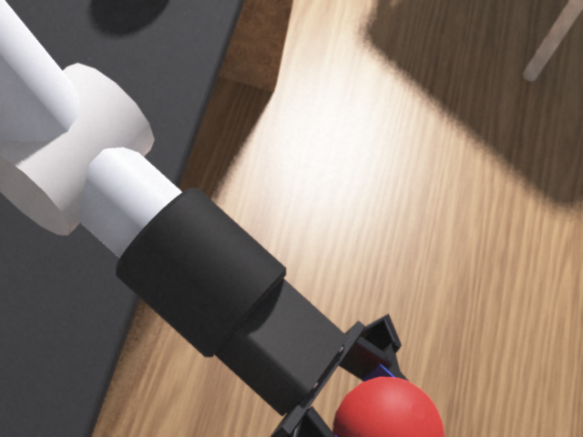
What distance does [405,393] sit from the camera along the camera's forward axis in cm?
47.2

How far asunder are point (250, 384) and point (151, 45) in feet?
1.19

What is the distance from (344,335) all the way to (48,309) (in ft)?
0.78

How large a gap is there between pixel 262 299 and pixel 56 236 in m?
0.24

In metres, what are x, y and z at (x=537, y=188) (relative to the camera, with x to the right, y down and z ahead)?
(0.466, -0.058, 1.591)

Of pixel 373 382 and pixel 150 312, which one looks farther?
pixel 150 312

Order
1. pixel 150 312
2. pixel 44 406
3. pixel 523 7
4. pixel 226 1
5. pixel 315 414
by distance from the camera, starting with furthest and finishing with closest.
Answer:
pixel 523 7
pixel 150 312
pixel 226 1
pixel 44 406
pixel 315 414

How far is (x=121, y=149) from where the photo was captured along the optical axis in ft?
1.59

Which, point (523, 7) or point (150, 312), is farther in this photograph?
point (523, 7)

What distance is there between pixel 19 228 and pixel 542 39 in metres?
1.38

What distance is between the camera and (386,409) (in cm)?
46.2

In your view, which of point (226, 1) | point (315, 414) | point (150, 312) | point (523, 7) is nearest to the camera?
point (315, 414)

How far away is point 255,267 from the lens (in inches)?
18.48

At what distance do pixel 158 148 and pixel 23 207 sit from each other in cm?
19.5

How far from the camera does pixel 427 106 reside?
1639mm

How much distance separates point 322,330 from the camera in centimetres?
49.3

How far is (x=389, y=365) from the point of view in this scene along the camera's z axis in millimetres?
512

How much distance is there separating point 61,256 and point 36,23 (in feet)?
0.72

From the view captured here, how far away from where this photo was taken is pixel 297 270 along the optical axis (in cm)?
145.2

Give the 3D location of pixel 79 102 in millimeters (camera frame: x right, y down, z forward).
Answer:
(-120, -66, 475)

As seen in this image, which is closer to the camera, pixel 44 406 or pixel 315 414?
pixel 315 414

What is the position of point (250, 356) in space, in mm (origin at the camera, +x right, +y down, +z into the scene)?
(-22, 77, 466)

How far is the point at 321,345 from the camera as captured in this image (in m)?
0.49
